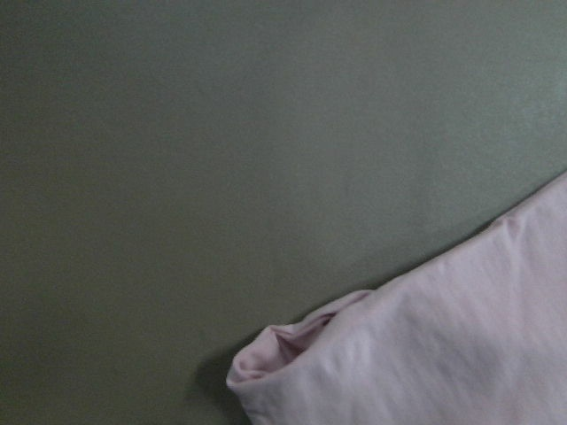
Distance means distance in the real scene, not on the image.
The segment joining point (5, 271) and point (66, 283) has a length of 2.4 cm.
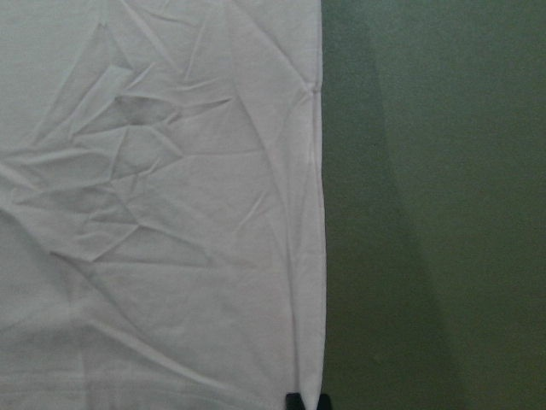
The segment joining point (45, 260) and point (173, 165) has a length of 8.5 cm.
